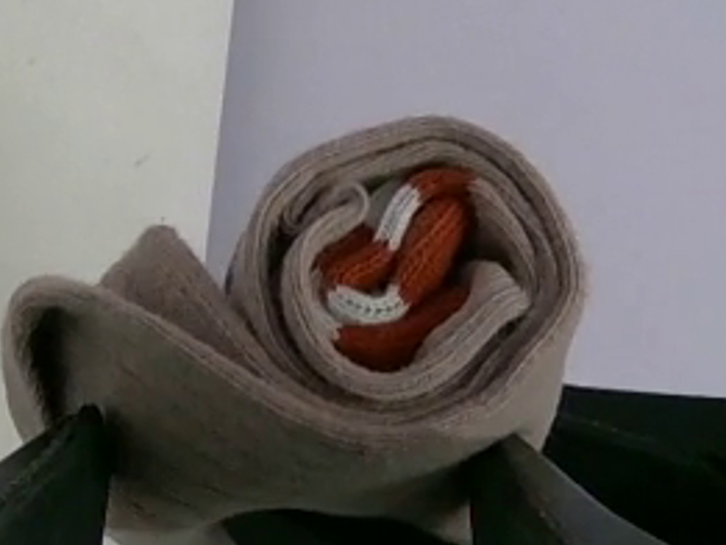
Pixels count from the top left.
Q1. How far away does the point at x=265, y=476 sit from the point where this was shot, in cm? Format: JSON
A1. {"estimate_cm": 13.9}

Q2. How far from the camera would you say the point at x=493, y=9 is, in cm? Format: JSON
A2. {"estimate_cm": 73.3}

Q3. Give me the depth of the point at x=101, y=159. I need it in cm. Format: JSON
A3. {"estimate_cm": 53.3}

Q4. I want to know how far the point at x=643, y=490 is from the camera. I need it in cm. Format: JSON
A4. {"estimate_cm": 16.6}

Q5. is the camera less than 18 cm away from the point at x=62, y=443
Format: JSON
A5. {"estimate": true}

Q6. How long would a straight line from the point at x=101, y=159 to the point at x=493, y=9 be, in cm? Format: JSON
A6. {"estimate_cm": 31.6}

